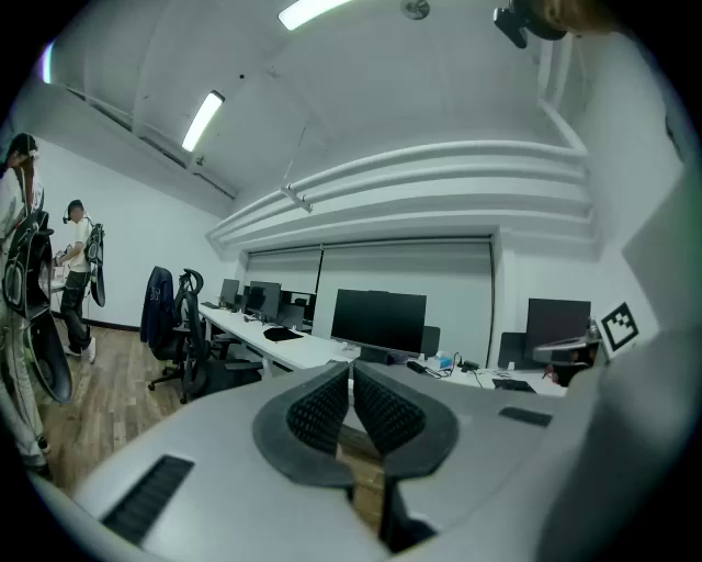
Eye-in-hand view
What distance is the spot at x=248, y=202 from the camera at in cm? Leave out the unit. Answer: 286
What's the range from the camera to the spot at x=208, y=338 in cm? Leave out the unit. Answer: 153
Give the depth of the spot at x=446, y=210 relative to the camera. (in cm) Leave out the unit. Answer: 123
The spot at x=324, y=135 and the spot at x=208, y=338: distance in cm? Leave out the unit. Answer: 296
